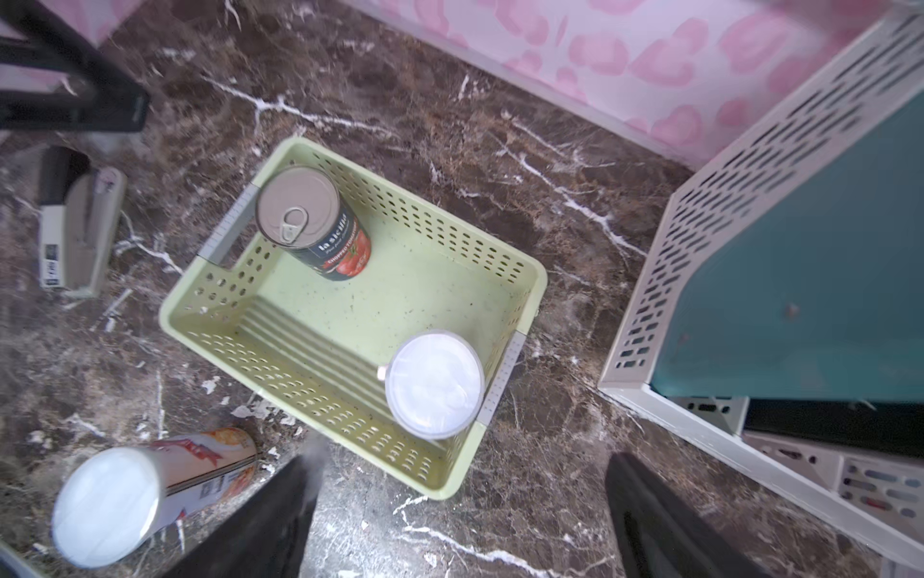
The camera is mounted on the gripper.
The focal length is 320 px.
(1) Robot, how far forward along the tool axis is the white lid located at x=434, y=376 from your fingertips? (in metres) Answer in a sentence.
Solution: Measured along the approach axis, the fingertips are short of the white lid located at x=434, y=376 by 0.107 metres.
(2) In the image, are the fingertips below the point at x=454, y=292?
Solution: Yes.
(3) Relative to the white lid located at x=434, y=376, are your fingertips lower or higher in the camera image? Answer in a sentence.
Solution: In the camera image, the fingertips appear lower than the white lid located at x=434, y=376.
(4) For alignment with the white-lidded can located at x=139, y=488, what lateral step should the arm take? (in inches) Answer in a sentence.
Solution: Seen from the wrist camera, the white-lidded can located at x=139, y=488 is offset from the fingertips by 8.5 inches to the left.
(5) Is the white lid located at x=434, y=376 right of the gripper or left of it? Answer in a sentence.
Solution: Horizontally, the white lid located at x=434, y=376 is offset from the gripper to the left.
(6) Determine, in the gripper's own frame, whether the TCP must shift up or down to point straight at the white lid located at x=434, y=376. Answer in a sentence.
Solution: In the gripper's frame, the vertical direction toward the white lid located at x=434, y=376 is down.
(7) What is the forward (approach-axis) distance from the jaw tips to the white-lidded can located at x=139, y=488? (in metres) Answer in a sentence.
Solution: For the fingertips to be even with the white-lidded can located at x=139, y=488, the arm must advance 0.075 metres.
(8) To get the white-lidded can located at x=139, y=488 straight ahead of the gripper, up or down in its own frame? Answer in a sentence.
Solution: In the end effector's frame, the vertical direction toward the white-lidded can located at x=139, y=488 is down.
